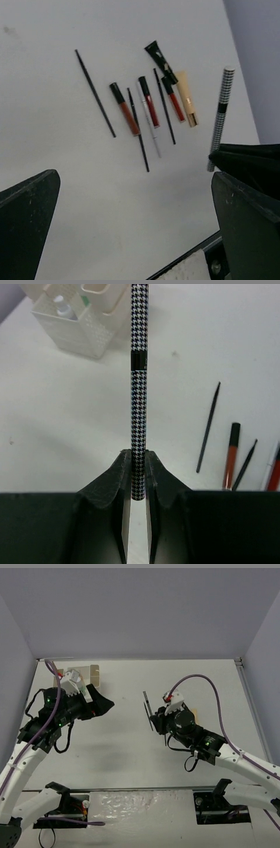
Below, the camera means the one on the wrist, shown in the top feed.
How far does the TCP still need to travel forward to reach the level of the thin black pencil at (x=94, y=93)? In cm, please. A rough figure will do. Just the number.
28

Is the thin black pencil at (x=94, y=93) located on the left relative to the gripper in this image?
Yes.

